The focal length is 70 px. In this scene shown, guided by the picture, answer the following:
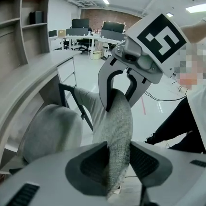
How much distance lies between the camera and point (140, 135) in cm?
87.2

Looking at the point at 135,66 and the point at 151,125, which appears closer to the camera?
the point at 135,66

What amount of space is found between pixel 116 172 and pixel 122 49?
0.174 m

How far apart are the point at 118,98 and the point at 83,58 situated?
2887mm

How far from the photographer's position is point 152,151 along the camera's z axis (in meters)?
0.057

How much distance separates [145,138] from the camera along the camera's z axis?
33.11 inches

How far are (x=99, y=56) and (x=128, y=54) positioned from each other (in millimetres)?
2942

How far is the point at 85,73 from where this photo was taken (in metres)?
1.793

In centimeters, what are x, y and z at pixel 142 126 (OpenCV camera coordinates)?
(58.4, 36.4, 95.4)

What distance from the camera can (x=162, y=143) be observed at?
783 mm

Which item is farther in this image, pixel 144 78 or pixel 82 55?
pixel 82 55

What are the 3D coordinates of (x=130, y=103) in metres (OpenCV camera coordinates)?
(0.056, 0.001, 0.143)

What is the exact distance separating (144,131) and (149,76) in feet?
3.503

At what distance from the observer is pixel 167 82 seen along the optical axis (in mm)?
2112

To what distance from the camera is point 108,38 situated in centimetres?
184.2

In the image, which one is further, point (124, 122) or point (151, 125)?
point (151, 125)

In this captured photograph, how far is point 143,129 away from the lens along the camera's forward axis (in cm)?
92.9
